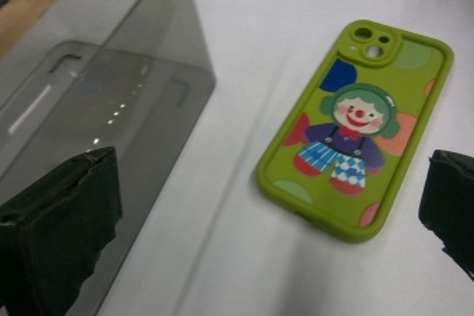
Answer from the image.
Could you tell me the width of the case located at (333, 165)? roughly 75 mm
